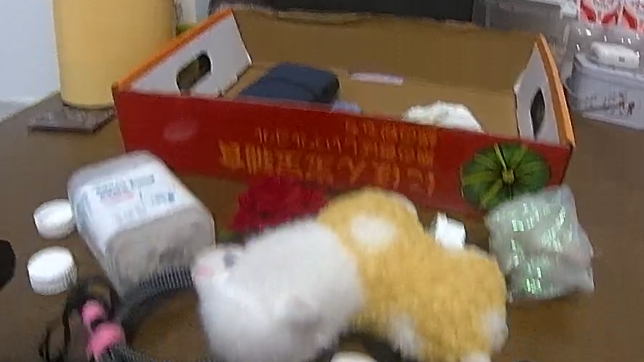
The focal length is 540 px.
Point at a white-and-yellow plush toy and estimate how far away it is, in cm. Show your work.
Location: (345, 286)
Endpoints: (198, 298), (506, 282)
Span in the image = sqrt((506 - 198)^2 + (298 - 282)^2) = 308 px
True span ≈ 13.1 cm
Distance = focal length * true span / span in the image = 540 * 13.1 / 308 = 23.0 cm
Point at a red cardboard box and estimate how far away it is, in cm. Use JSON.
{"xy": [338, 155], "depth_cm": 36.1}
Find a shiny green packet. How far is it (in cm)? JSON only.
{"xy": [538, 238], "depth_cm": 26.3}
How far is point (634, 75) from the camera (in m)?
0.56
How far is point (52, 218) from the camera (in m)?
0.33
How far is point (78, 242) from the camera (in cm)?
32.1
